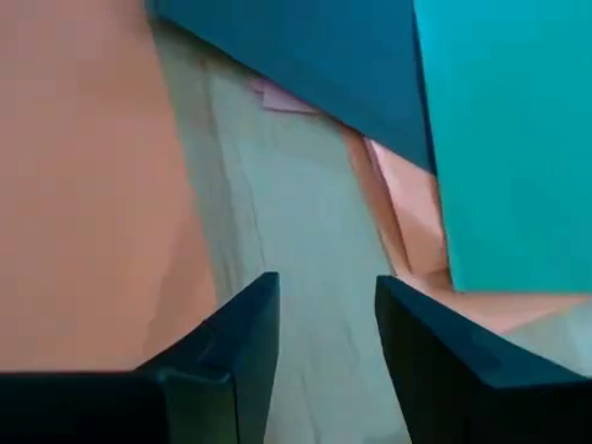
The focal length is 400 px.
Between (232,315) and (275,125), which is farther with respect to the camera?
(275,125)

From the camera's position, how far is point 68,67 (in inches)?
8.08

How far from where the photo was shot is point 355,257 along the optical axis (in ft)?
0.636

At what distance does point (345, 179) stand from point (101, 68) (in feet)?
0.460

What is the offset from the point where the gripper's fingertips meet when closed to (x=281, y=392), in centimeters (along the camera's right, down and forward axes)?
(-1.6, 5.5, 6.2)

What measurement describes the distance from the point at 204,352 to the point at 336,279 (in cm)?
13.2

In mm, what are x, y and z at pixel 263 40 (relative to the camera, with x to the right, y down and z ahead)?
(-18, -100, 219)

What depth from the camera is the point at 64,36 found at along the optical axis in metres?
0.211

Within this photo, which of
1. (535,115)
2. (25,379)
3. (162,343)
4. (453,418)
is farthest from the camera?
(535,115)

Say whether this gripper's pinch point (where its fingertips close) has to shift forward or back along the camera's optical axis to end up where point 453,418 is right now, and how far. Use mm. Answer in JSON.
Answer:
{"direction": "back", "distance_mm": 44}

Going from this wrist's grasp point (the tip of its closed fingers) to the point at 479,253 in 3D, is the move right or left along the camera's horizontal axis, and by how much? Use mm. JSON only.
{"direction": "right", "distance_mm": 81}

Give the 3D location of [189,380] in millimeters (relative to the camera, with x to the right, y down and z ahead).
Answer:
(-10, 14, 36)

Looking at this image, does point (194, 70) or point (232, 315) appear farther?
point (194, 70)

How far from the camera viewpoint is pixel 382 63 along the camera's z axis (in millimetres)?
224

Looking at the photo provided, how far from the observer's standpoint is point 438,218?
20.4 cm

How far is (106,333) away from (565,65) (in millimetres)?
290

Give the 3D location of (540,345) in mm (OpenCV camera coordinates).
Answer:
(118, 60, 191)

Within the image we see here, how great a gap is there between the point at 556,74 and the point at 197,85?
0.687 ft

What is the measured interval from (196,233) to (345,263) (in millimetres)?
72

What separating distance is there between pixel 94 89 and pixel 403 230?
0.173 metres

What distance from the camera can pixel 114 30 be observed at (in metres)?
0.215

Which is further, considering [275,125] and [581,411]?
[275,125]

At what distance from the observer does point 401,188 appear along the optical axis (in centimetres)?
20.7

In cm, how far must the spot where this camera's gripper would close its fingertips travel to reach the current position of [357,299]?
8.2

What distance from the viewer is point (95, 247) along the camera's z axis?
18.0 centimetres

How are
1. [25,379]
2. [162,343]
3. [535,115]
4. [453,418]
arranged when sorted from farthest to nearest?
1. [535,115]
2. [162,343]
3. [453,418]
4. [25,379]

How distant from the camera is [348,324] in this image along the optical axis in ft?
0.602
